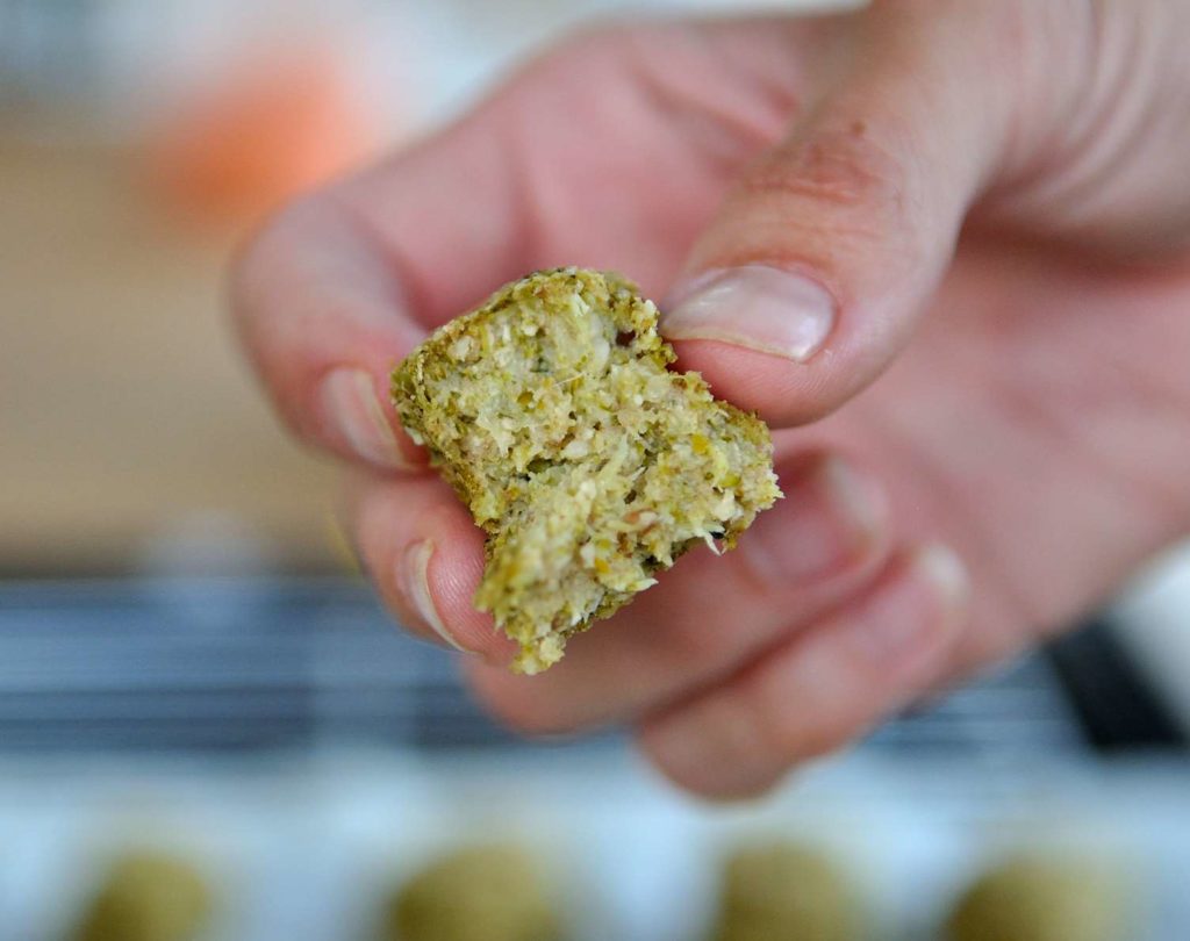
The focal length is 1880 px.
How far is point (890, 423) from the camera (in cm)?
24.2
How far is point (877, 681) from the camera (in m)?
0.23
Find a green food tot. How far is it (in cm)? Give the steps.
Pixel: (579, 450)
Opposite edges: (489, 300), (653, 582)
Apparent size = sqrt((653 - 489)^2 + (582 - 300)^2) = 326 px
Actual size: about 2.9 cm
Depth = focal length * actual size / apparent size = 1880 * 2.9 / 326 = 16.7 cm
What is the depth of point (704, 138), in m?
0.23
